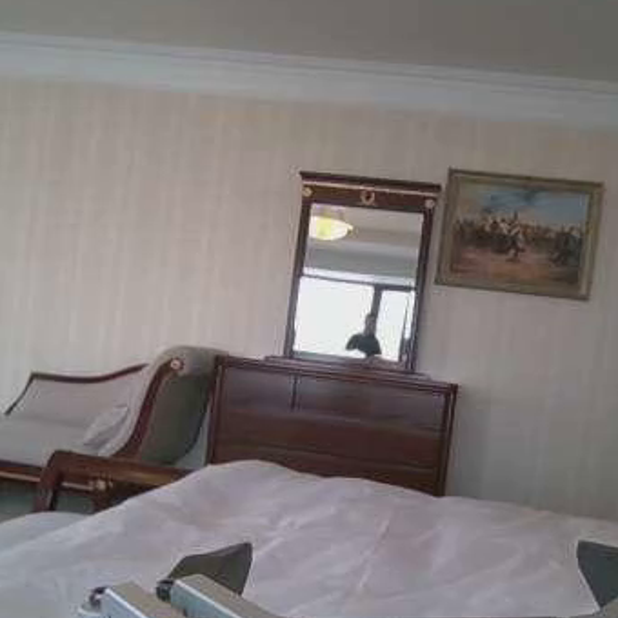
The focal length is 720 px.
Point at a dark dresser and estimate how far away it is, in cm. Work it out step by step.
Pixel: (335, 420)
Opposite edges: (211, 403), (449, 437)
Apparent size = √((449 - 211)² + (437 - 403)²) = 240 px
Real size ≈ 112.4 cm
Depth = focal length · real size / apparent size = 720 · 112.4 / 240 = 337.2 cm
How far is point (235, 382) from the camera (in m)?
3.377
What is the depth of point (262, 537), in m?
1.215
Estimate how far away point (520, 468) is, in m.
3.700
